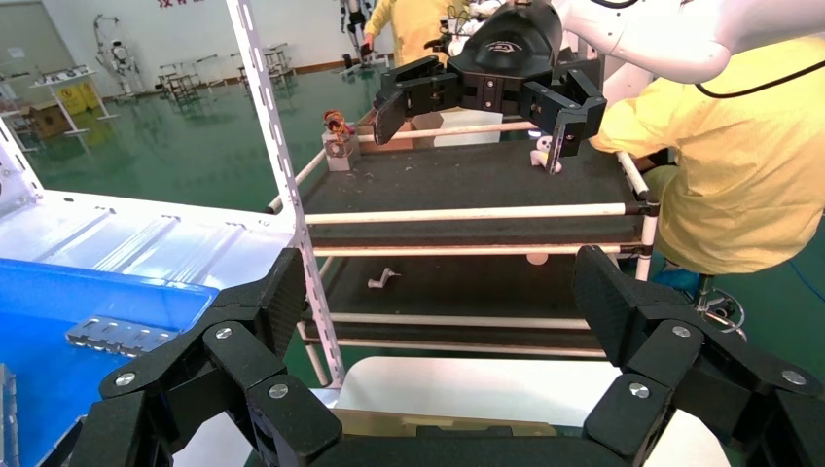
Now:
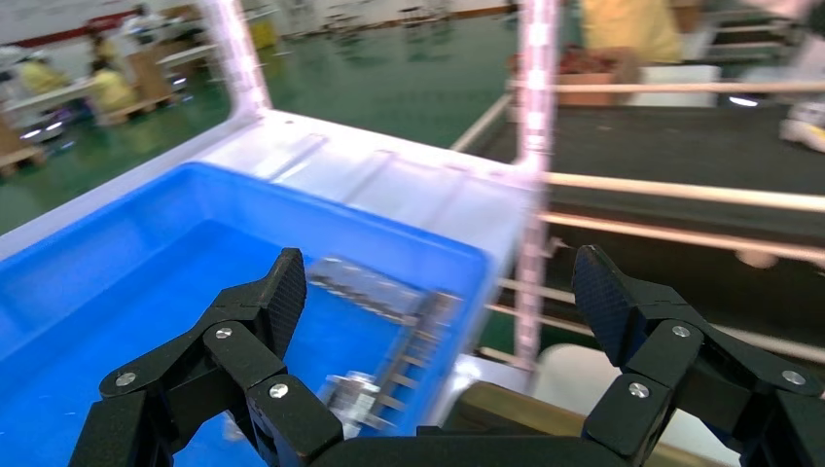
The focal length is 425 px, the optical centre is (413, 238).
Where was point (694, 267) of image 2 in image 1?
[496, 273]
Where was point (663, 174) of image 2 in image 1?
[450, 202]
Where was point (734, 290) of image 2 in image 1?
[524, 286]
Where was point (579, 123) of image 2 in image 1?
[389, 165]
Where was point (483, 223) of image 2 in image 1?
[248, 266]
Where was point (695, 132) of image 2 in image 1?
[476, 165]
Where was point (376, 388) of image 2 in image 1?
hidden
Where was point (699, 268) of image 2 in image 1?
[500, 273]
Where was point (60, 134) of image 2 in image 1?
out of view
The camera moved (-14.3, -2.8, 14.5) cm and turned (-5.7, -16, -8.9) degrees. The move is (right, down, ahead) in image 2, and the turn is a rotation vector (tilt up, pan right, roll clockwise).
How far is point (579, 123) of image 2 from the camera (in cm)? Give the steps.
Match in image 1: (389, 165)
Lens distortion: small
Without the rotation = (389, 165) rotated by (5.7, 16, 8.9) degrees = (526, 124)
Parallax in x = 526 - 579 = -53 px
Pixels from centre = 526 - 413 = 113 px
Depth = (focal length * move right - pixels from centre * move ahead) / parallax = (425 * (-14.3) - 113 * 14.5) / (-53) = (-6077.5 - 1638.5) / (-53) = -7716 / (-53) = 145.6 cm
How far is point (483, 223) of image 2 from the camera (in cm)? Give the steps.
Match in image 1: (248, 266)
Lens distortion: small
Without the rotation = (248, 266) rotated by (5.7, 16, 8.9) degrees = (375, 208)
Parallax in x = 375 - 483 = -108 px
Pixels from centre = 375 - 413 = -38 px
Depth = (focal length * move right - pixels from centre * move ahead) / parallax = (425 * (-14.3) - (-38) * 14.5) / (-108) = (-6077.5 - (-551)) / (-108) = -5526.5 / (-108) = 51.2 cm
